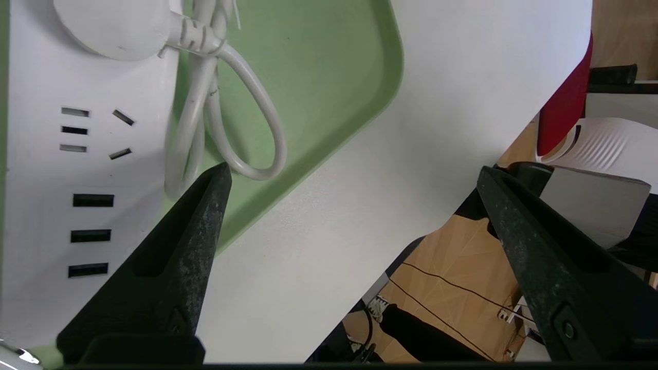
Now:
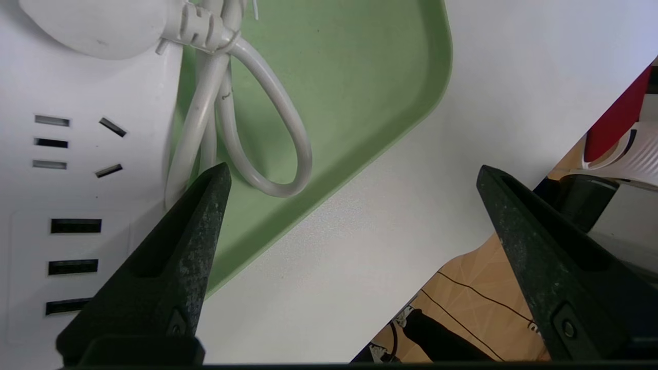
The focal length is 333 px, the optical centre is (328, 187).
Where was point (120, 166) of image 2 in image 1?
[129, 150]
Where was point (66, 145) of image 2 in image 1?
[86, 132]
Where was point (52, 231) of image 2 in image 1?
[74, 205]
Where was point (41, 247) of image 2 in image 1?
[65, 218]
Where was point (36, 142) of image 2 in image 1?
[62, 129]
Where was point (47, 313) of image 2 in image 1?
[69, 276]
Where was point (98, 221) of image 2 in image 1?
[111, 196]
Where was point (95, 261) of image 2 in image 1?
[109, 231]
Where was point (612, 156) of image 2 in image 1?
[561, 150]
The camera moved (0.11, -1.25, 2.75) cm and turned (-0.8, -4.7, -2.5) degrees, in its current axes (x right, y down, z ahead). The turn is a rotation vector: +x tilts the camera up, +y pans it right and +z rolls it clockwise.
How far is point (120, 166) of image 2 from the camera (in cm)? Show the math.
Match in image 1: (129, 150)
Lens distortion: small
Corrected for the turn = (129, 150) rotated by (0.8, 4.7, 2.5) degrees = (166, 139)
Parallax in x = 166 − 120 = 46 px
Pixels from centre = 166 − 328 = -162 px
Depth = (focal length × move right − pixels from centre × move ahead) ÷ parallax = (333 × 0.11 − (-162) × 2.75) ÷ 46 = (36.63 − (-445.5)) ÷ 46 = 482.13 ÷ 46 = 10.5 cm
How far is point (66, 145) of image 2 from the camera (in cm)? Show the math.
Match in image 1: (86, 132)
Lens distortion: small
Corrected for the turn = (86, 132) rotated by (0.8, 4.7, 2.5) degrees = (127, 121)
Parallax in x = 127 − 66 = 61 px
Pixels from centre = 127 − 328 = -201 px
Depth = (focal length × move right − pixels from centre × move ahead) ÷ parallax = (333 × 0.11 − (-201) × 2.75) ÷ 61 = (36.63 − (-552.75)) ÷ 61 = 589.38 ÷ 61 = 9.7 cm
